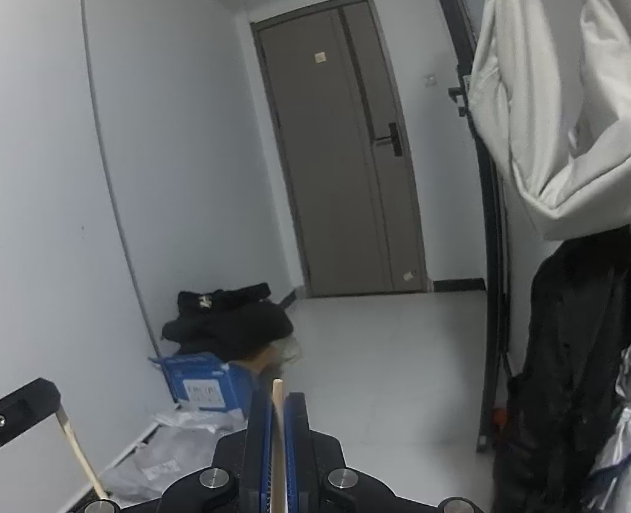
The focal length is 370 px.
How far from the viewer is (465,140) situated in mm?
2067

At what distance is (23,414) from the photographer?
119 millimetres

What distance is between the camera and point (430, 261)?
7.699 feet

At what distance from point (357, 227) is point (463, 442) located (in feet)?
5.408

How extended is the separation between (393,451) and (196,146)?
1.561m

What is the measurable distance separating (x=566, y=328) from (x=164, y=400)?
4.479 ft

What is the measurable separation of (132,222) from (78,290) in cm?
36.1

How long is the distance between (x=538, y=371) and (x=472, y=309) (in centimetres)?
181.5

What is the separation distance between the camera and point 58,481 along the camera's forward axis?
2.467ft

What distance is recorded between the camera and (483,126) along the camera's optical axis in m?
0.315

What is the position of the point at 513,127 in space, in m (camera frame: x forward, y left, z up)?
(0.296, -0.183, 0.123)

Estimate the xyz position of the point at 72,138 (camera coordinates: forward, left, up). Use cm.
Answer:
(100.8, 78.6, 42.4)

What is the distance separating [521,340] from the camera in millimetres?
931

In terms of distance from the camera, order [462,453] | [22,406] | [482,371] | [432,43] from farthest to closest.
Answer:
1. [432,43]
2. [482,371]
3. [462,453]
4. [22,406]

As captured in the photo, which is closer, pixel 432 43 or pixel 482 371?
pixel 482 371

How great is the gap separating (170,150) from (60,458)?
129.3 centimetres

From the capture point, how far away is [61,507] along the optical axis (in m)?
0.727

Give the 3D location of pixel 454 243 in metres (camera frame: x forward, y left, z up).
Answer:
(2.263, -0.882, 0.099)

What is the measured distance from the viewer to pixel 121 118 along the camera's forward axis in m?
1.230

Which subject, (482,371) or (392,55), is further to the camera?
(392,55)

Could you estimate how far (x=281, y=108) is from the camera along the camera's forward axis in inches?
93.82

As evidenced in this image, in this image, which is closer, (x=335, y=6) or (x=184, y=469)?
(x=184, y=469)

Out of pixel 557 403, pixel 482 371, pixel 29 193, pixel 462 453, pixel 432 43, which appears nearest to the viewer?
pixel 557 403
